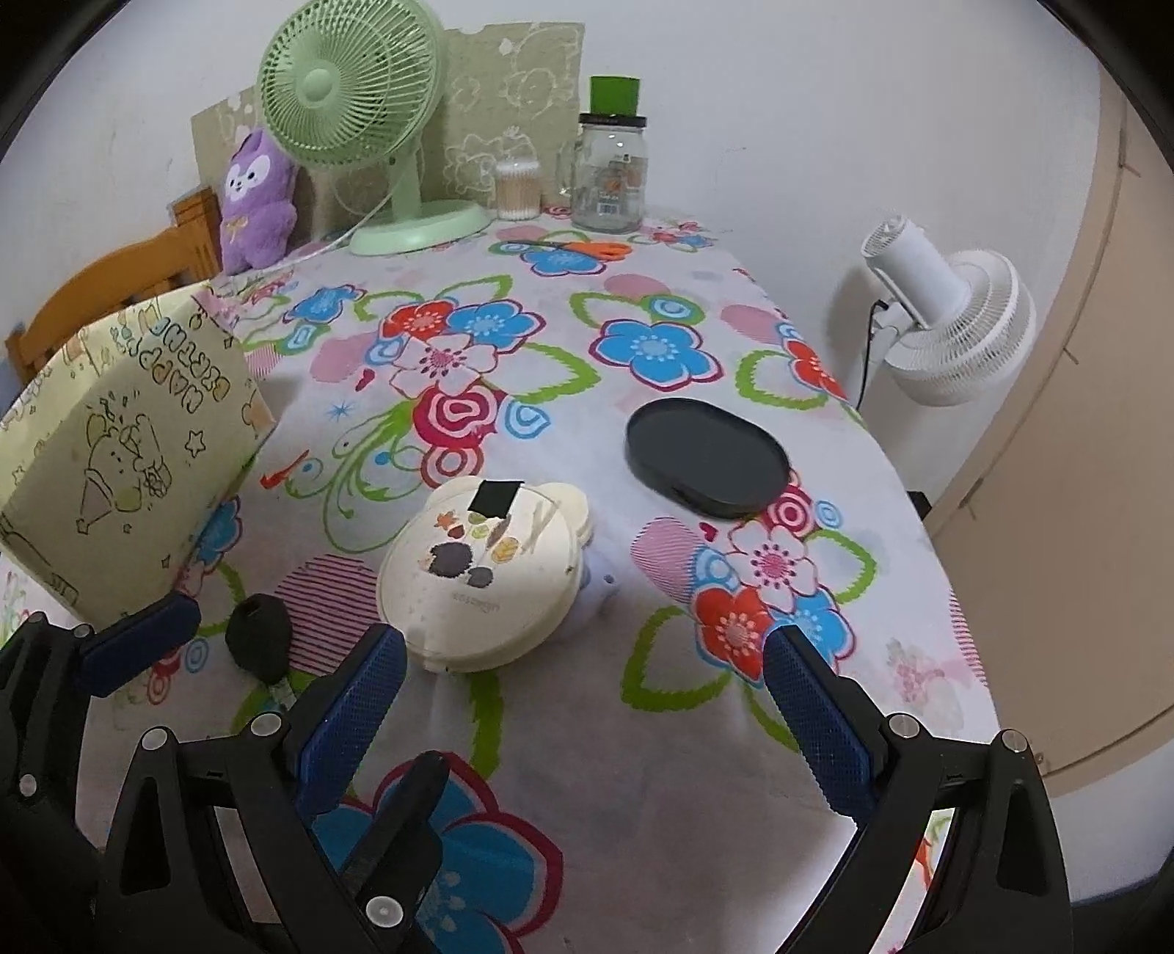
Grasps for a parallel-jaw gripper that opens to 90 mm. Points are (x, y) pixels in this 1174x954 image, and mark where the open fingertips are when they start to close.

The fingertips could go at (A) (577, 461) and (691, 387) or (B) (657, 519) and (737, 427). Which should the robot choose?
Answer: B

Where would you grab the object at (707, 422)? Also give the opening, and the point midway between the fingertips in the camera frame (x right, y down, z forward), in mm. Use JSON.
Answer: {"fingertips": [[622, 425], [788, 517]], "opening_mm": 88, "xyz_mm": [53, -15, 195]}

